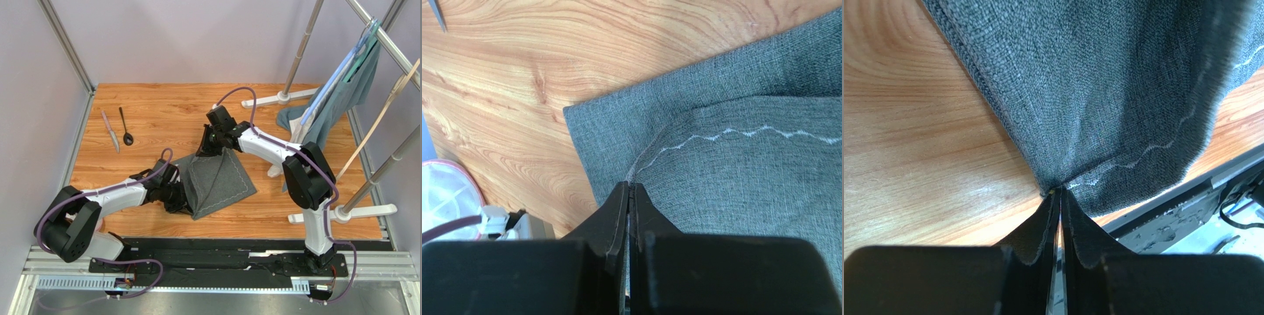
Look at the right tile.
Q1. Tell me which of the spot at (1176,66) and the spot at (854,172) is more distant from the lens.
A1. spot at (1176,66)

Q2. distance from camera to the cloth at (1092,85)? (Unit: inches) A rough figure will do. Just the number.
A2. 5

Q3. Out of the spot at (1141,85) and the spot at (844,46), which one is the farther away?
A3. spot at (1141,85)

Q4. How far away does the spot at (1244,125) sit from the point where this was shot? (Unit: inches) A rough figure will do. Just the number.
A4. 11

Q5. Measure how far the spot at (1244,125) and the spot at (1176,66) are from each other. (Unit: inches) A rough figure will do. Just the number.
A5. 8

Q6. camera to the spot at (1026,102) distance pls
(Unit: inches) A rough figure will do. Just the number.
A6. 4

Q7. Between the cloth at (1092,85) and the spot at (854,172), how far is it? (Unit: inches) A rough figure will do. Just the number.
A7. 4

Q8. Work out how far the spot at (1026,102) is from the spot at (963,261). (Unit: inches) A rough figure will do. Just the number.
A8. 3

